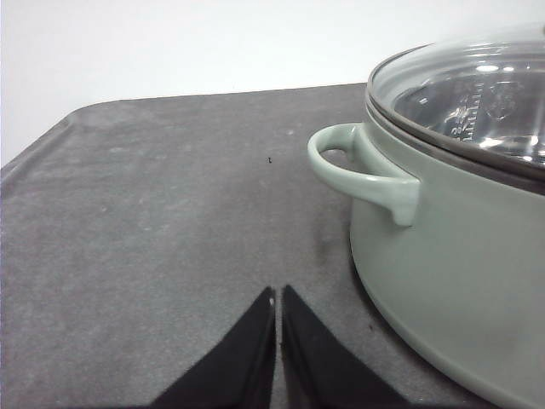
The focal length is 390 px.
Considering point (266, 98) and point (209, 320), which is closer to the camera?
point (209, 320)

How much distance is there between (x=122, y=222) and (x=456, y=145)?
329 millimetres

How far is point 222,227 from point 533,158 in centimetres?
27.3

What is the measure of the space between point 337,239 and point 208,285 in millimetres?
117

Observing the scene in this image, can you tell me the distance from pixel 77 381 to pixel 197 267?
0.114 metres

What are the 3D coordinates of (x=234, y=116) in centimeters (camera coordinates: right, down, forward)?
(-7.9, -14.1, 62.4)

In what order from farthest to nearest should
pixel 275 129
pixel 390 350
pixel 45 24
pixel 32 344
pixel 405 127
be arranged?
pixel 45 24
pixel 275 129
pixel 32 344
pixel 390 350
pixel 405 127

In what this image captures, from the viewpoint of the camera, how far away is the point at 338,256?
1.053 feet

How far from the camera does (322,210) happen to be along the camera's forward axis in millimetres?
380

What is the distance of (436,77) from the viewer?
0.288 metres

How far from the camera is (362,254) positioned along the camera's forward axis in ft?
0.793

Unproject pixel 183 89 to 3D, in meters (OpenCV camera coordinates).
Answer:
(-0.185, -0.213, 0.719)

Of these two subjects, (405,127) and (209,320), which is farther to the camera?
(209,320)

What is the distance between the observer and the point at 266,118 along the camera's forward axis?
61.0 centimetres

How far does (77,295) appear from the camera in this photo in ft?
0.996

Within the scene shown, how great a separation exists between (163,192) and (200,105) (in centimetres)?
30.1

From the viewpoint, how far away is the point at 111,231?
37.3cm

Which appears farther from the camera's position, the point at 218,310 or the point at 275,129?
the point at 275,129

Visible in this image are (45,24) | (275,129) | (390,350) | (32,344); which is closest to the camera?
(390,350)

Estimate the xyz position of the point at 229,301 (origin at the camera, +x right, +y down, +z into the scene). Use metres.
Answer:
(-0.040, 0.072, 0.288)

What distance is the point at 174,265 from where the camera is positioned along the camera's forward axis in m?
0.325

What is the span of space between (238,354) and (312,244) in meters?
0.254

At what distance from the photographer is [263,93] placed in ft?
2.361
